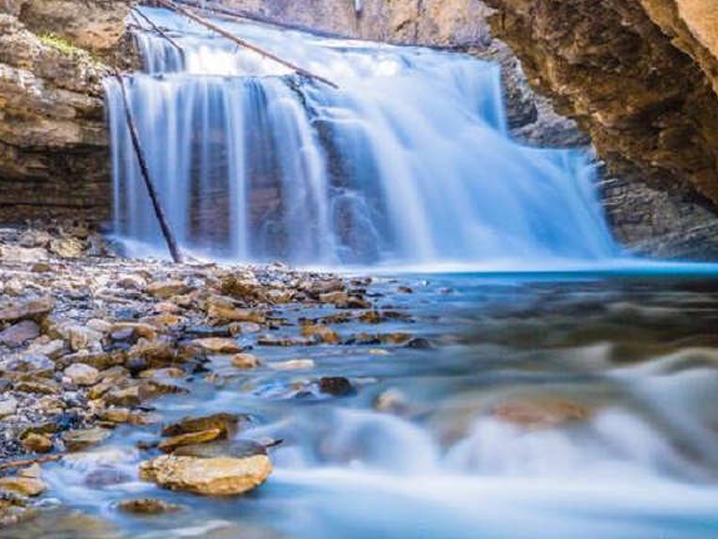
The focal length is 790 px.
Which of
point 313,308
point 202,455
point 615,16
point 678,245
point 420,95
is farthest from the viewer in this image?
point 420,95

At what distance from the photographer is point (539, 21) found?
7.77m

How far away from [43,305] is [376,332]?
2.90 meters

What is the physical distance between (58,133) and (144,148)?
191cm

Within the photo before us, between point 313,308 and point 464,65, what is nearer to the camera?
point 313,308

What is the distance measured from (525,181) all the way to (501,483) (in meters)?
14.4

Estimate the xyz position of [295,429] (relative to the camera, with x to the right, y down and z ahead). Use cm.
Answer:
(-37, 89, 458)

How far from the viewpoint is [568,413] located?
4.85 metres

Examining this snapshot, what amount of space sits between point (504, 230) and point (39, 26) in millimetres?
10153

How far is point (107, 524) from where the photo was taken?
3.24 m

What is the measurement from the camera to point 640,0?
583 cm

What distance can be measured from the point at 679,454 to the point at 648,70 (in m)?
4.63

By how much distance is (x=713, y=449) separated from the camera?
452 centimetres

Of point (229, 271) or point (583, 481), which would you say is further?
point (229, 271)

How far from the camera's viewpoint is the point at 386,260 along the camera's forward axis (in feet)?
53.7

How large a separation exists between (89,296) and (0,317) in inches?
73.5

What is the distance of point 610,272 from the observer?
14.3m

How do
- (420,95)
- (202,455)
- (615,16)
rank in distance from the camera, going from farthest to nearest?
(420,95) → (615,16) → (202,455)

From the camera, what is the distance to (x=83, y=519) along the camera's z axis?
3261mm

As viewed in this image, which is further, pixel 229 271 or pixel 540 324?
pixel 229 271

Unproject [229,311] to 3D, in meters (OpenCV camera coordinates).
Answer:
(-1.26, 0.39, 7.68)

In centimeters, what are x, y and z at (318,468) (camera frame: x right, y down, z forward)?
(-22, 102, 424)

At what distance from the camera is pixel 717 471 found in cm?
429
